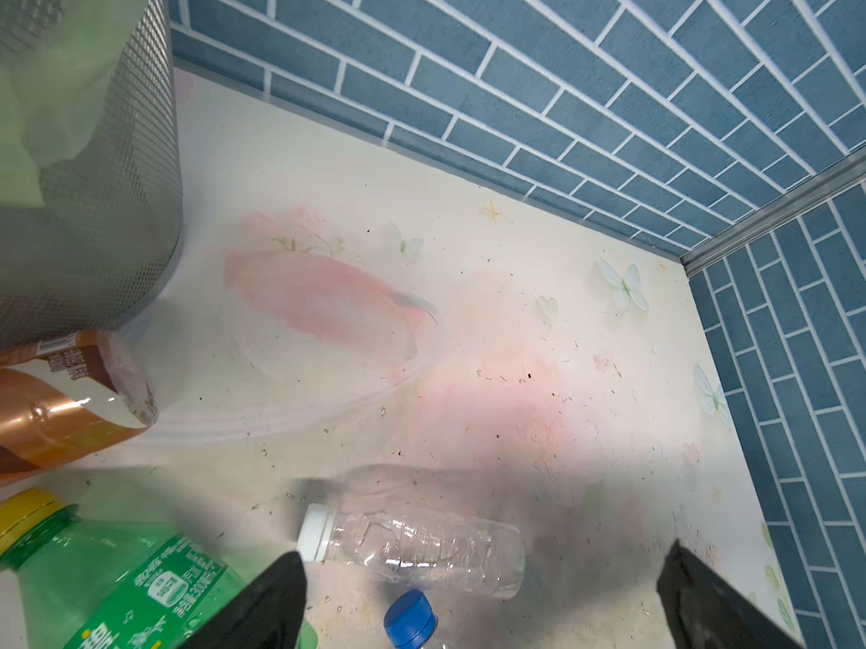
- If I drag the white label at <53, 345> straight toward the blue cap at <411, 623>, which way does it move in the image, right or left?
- right
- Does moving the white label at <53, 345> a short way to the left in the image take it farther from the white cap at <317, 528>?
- yes
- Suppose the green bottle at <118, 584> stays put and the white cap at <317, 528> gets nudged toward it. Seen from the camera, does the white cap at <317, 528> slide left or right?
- left
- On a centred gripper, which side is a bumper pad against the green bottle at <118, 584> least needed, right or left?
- right
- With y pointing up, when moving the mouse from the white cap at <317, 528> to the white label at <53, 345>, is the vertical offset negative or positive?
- positive
